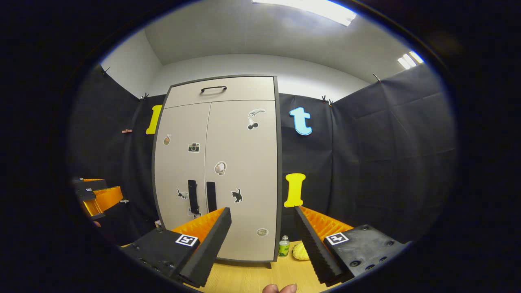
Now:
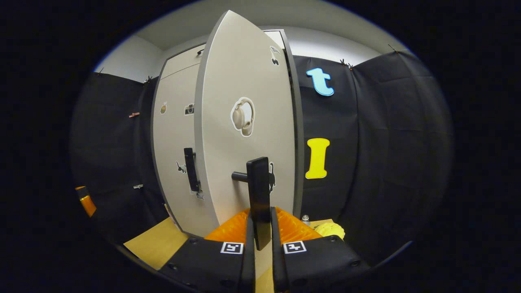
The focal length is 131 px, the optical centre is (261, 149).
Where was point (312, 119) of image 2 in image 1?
[291, 157]
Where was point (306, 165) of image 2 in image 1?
[284, 196]
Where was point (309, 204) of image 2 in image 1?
[287, 227]
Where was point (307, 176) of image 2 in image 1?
[286, 204]
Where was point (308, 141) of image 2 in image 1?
[287, 176]
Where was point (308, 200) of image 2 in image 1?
[286, 222]
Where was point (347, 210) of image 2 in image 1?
hidden
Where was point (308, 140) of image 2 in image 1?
[286, 175]
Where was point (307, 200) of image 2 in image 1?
[285, 222]
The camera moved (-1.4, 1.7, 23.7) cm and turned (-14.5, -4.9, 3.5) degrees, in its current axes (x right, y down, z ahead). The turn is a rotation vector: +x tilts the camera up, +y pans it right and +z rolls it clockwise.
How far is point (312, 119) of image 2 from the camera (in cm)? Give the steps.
In image 1: (291, 157)
Lens distortion: too large to triangulate
Depth by eye ≈ 92.3 cm
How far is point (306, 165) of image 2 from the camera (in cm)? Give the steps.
In image 1: (284, 196)
Lens distortion: too large to triangulate
Depth by eye ≈ 96.4 cm
